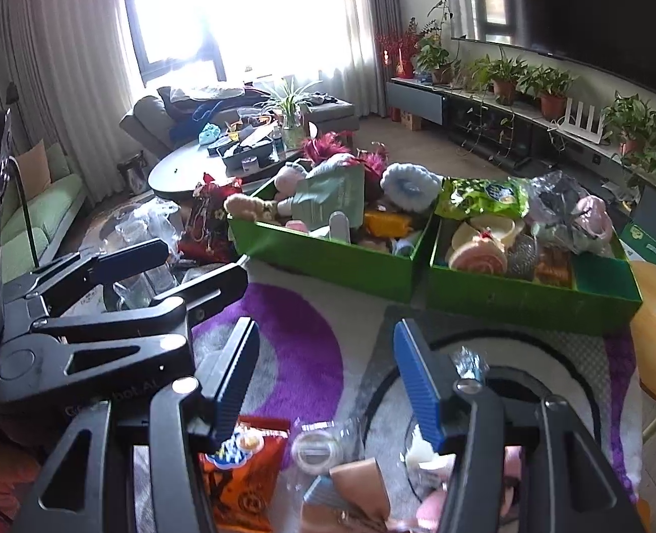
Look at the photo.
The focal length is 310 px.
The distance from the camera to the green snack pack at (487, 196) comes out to thirty-five centimetres.
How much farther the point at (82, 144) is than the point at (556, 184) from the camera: one hundred forty-four centimetres.
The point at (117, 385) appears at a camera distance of seven centimetres.
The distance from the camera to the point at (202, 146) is one hundred thirty-one centimetres.
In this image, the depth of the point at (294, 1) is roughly one hundred eighty centimetres.
